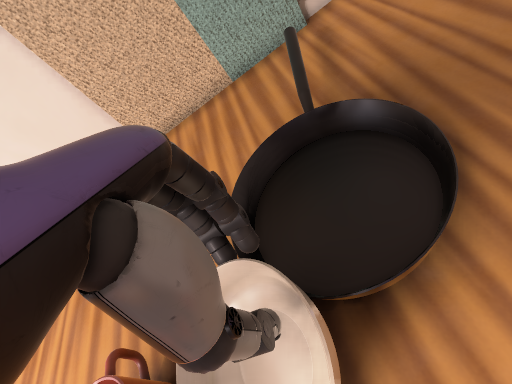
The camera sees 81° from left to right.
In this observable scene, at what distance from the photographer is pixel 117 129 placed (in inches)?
6.69

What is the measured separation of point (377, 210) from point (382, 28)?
0.356 metres

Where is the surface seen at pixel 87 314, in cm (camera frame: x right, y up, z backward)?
(-29.1, -21.2, -51.5)

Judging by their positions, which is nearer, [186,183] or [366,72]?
[186,183]

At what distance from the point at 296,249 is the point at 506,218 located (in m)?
0.209

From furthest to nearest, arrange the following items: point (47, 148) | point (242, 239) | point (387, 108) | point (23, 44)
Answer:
point (47, 148), point (23, 44), point (387, 108), point (242, 239)

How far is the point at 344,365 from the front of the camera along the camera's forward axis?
282 millimetres

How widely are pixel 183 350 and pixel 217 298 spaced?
0.092 feet

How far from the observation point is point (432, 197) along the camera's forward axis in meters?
0.317

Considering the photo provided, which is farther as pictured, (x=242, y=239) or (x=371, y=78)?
(x=371, y=78)

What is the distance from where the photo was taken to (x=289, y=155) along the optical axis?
45.6cm

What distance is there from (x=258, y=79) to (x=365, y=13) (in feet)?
0.767

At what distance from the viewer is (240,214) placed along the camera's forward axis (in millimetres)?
293

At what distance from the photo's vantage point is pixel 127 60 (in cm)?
58.8

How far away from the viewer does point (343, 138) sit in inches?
16.59

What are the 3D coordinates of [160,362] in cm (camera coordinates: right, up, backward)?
(-12.4, -22.2, -38.8)

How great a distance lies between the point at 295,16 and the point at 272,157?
371 millimetres

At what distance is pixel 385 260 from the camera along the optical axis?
0.308 m

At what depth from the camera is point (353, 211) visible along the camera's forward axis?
0.355 metres

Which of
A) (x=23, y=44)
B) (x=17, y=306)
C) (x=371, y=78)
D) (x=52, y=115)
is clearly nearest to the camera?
(x=17, y=306)

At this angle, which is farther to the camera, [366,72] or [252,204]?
[366,72]

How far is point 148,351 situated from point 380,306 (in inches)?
12.25

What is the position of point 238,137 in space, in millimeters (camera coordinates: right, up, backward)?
(-33, 102, -560)
